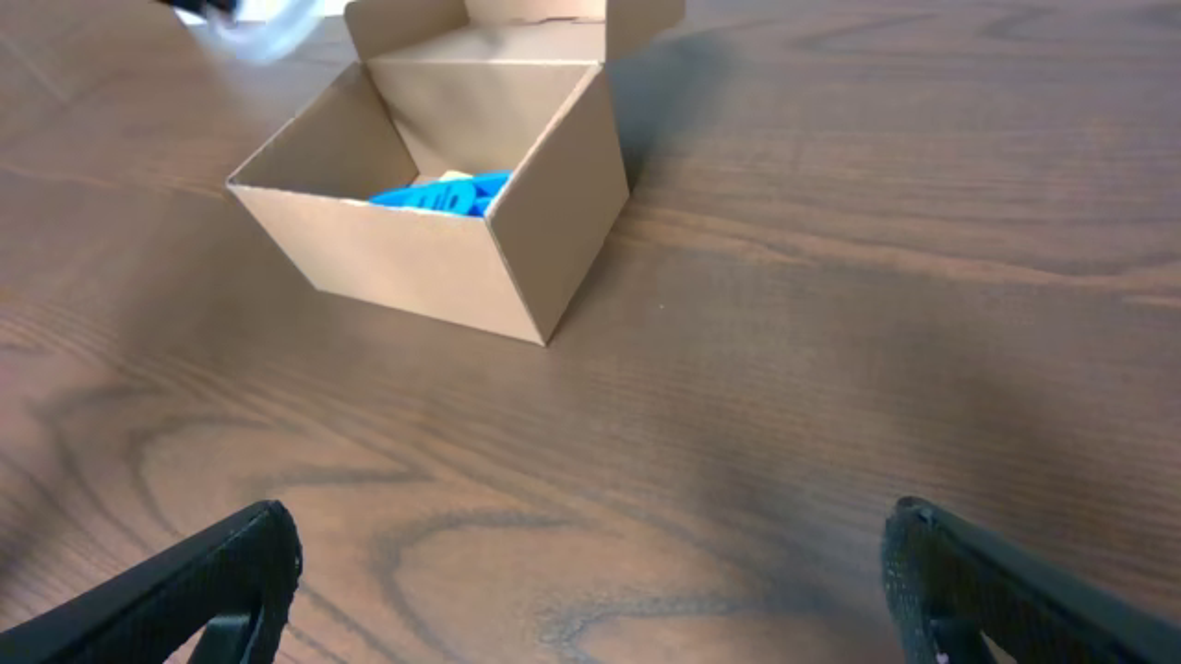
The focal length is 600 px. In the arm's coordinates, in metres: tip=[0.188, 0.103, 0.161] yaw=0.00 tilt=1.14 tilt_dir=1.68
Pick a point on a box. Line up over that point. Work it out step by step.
Box: at (399, 259)
Spot straight below the gripper: below the picture
Offset right in the picture ~ -0.135 m
Offset up in the picture ~ 0.212 m
Picture right, in the arm's axes = (cos(yaw), sin(yaw)) = (cos(0.00), sin(0.00)) = (1.000, 0.000)
Picture up, in the arm's axes = (-sin(yaw), cos(yaw)) = (0.000, 1.000)
Move = offset right * picture right + offset up * picture up = -0.135 * (1.000, 0.000) + 0.212 * (0.000, 1.000) = (-0.135, 0.212) m
Goal = tip + move = (0.188, 0.103) + (-0.135, 0.212) = (0.053, 0.315) m
Length of the move = sqrt((-0.135)**2 + 0.212**2) = 0.251 m
Already lined up (within 0.02 m)? 0.251 >= 0.02, so no
